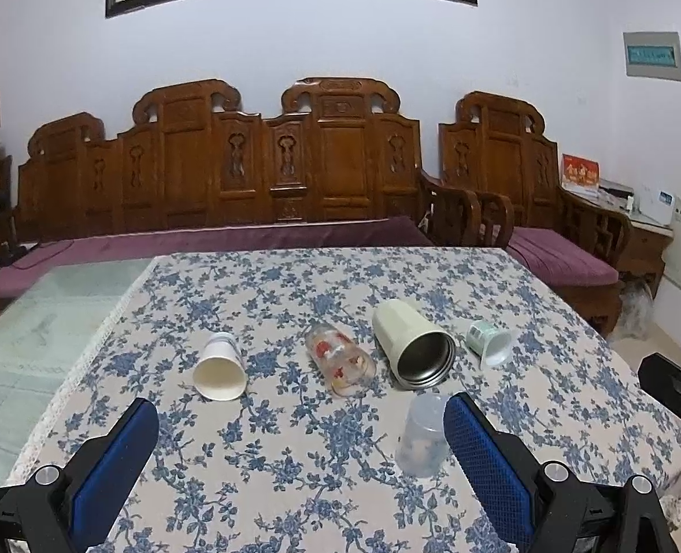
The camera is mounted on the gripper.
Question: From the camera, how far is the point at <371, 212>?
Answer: 61.5 inches

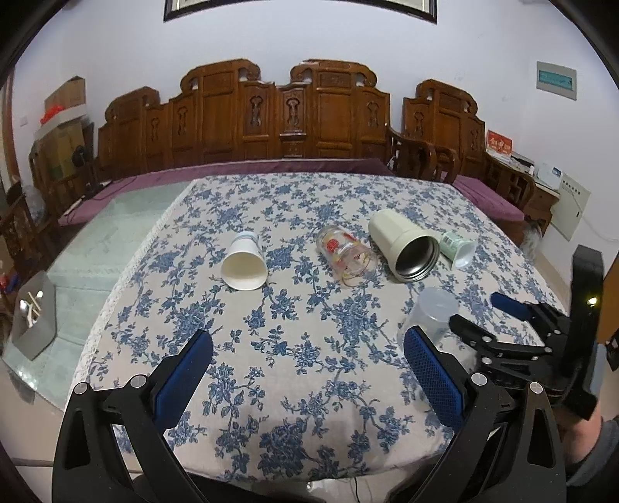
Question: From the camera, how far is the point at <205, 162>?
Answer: 51.3 inches

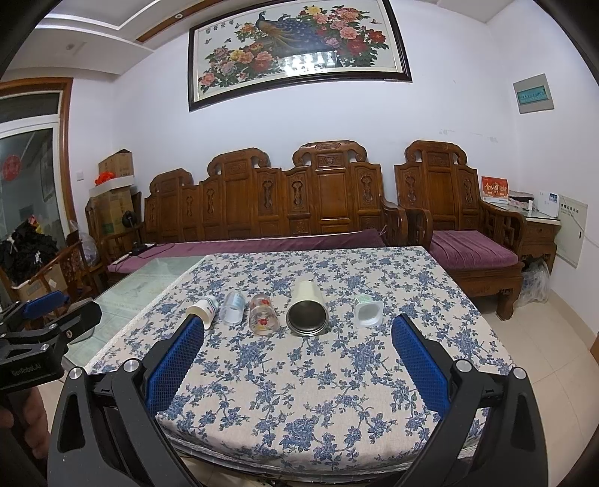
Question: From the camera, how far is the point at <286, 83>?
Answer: 54.8 inches

